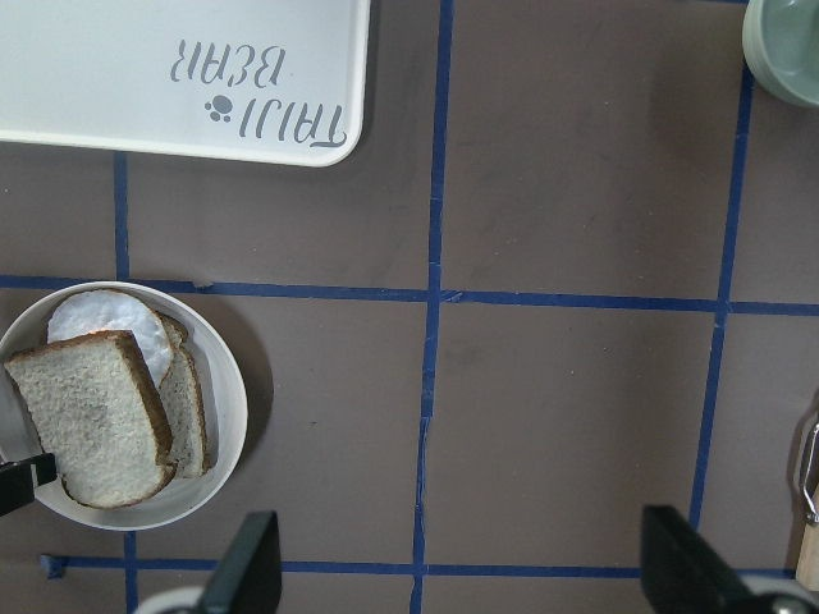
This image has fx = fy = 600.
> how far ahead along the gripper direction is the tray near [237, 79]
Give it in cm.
It's 30.6 cm.
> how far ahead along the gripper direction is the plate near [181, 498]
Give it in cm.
It's 31.6 cm.
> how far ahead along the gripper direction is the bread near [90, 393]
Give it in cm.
It's 27.3 cm.
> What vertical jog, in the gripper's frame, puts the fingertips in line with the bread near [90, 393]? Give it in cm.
The gripper should go 3.6 cm down.
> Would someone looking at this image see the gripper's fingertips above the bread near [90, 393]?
No.
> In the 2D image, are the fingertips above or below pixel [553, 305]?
In the 2D image, the fingertips are below pixel [553, 305].
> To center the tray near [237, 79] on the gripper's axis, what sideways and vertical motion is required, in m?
Go 0.143 m left and 0.195 m up.
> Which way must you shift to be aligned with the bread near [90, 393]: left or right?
That's left.
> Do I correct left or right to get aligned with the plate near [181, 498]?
Going by the photo, left.
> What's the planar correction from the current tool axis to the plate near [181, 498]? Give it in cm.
Go 20.3 cm left and 13.6 cm down.
